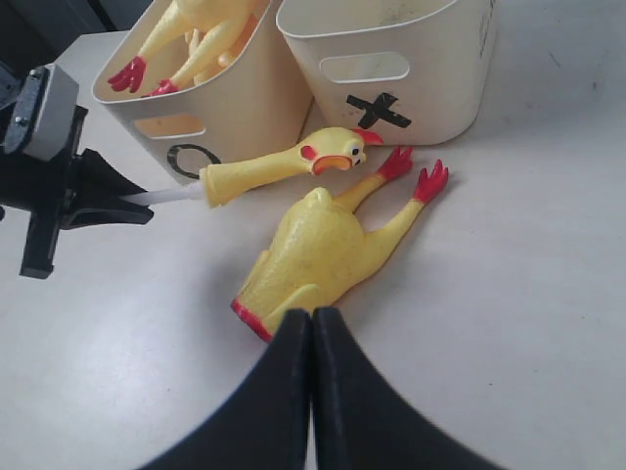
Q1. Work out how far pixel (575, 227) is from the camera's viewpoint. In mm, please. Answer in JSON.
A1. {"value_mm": 373}

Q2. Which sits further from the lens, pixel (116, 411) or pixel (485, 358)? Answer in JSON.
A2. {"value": "pixel (116, 411)"}

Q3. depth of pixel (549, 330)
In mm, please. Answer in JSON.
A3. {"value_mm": 334}

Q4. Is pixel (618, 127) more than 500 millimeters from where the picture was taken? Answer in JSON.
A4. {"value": false}

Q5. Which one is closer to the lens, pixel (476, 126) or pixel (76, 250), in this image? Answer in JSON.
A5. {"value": "pixel (476, 126)"}

